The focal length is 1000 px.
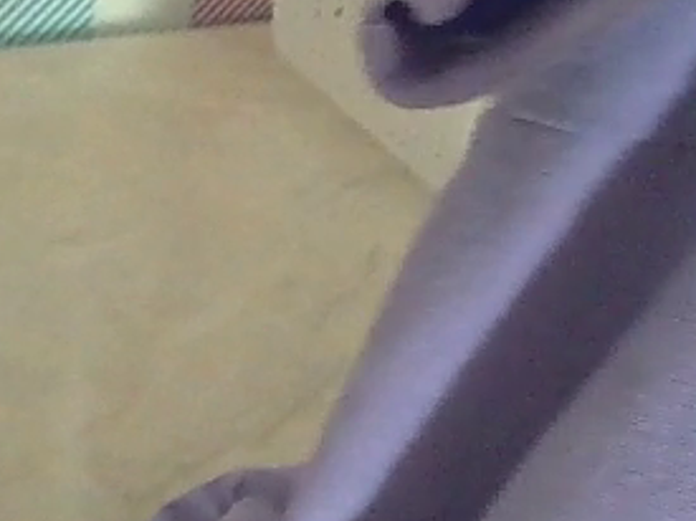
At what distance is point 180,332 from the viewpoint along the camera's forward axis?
0.490 m

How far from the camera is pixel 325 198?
0.615 meters

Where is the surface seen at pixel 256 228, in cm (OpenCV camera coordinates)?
(-5.3, -1.8, 57.2)

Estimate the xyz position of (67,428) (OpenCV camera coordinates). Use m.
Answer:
(-0.123, 0.074, 0.424)

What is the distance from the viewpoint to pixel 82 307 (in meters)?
0.481

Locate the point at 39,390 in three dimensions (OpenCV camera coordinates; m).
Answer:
(-0.139, 0.059, 0.434)

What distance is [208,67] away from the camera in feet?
2.254

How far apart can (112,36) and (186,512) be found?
16.37 inches

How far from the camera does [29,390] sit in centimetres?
43.2

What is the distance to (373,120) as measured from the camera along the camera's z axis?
669 mm

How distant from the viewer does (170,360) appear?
0.474 m

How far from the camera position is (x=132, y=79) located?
646 mm

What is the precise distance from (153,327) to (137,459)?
0.268 ft

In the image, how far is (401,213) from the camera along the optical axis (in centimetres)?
62.8
